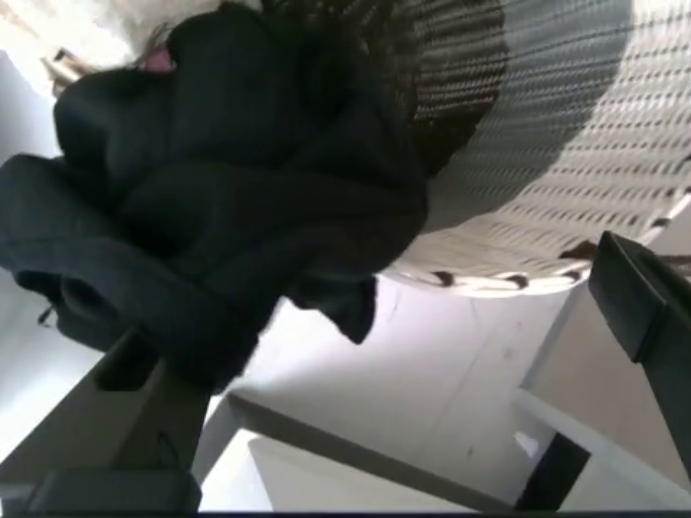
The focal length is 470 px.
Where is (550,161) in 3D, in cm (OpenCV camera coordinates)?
(18.9, -9.0, 41.6)

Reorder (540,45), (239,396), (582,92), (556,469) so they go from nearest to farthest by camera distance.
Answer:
(582,92) → (540,45) → (239,396) → (556,469)

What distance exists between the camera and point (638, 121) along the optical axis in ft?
1.248

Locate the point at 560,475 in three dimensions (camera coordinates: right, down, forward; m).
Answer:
(0.469, 0.473, 0.975)

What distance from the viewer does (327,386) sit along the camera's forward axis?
0.756 meters

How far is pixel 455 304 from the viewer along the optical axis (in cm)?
82.3

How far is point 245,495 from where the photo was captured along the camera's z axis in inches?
21.47

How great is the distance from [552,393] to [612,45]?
2.224 feet

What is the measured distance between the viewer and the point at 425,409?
0.860 meters

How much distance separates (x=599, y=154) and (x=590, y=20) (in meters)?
0.187

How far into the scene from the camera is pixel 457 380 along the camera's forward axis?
2.885 ft

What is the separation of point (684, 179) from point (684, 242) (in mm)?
672

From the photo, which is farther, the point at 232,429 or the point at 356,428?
the point at 356,428

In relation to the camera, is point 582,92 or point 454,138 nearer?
point 582,92

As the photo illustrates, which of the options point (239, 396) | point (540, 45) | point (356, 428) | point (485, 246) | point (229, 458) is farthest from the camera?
point (356, 428)

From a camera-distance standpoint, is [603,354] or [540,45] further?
[603,354]

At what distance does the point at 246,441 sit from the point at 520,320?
1.904 feet

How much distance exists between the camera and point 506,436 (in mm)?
974

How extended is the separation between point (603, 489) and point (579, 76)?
83.6 centimetres

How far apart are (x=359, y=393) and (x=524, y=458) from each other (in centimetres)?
49.9

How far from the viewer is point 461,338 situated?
0.860 meters

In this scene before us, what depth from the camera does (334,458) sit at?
71.7 centimetres

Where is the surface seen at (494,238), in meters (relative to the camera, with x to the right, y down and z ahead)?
(0.102, -0.014, 0.313)
